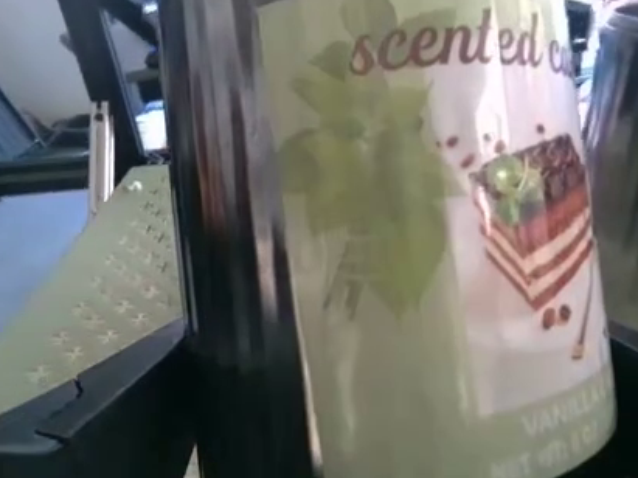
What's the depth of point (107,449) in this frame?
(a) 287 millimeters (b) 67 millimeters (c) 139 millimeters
(b) 67 millimeters
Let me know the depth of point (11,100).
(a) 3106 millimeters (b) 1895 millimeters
(a) 3106 millimeters
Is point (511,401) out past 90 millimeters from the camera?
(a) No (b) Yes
(a) No
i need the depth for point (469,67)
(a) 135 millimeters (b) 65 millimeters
(b) 65 millimeters
